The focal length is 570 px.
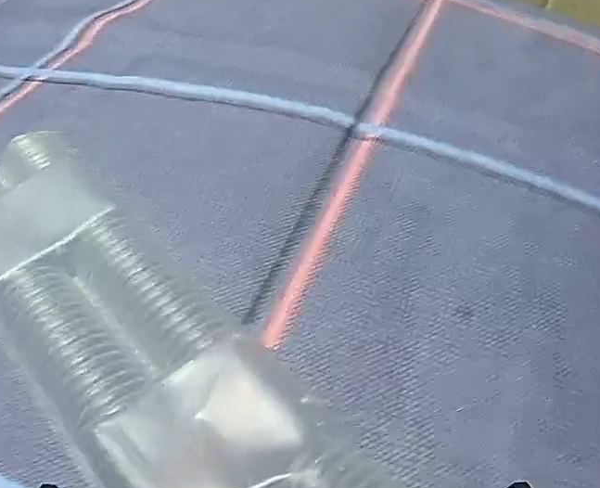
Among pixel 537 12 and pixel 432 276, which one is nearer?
pixel 432 276

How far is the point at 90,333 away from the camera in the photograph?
0.382 ft

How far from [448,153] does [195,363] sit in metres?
0.130

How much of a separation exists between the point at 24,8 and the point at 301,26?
0.170 m

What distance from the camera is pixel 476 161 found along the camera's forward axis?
199 mm

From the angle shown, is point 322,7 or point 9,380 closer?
point 9,380

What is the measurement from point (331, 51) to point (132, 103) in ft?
0.301

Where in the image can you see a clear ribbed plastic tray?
(185, 402)

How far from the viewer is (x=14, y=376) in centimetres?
13.0

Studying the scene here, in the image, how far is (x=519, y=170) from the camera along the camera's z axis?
0.198m

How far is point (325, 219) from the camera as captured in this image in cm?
17.2

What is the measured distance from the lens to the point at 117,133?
0.659 feet

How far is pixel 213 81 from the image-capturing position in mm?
228

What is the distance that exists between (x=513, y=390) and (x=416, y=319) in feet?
0.104

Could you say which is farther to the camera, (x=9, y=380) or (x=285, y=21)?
(x=285, y=21)

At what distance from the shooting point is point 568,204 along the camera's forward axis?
0.188 metres

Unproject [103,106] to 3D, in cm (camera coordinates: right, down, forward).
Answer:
(-7.7, -5.7, 21.4)

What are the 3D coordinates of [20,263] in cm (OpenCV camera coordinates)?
(-6.9, 0.3, 13.0)
